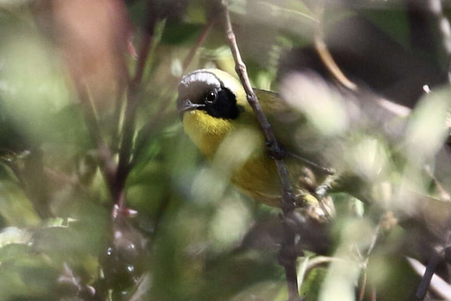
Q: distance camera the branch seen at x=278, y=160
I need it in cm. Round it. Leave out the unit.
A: 30
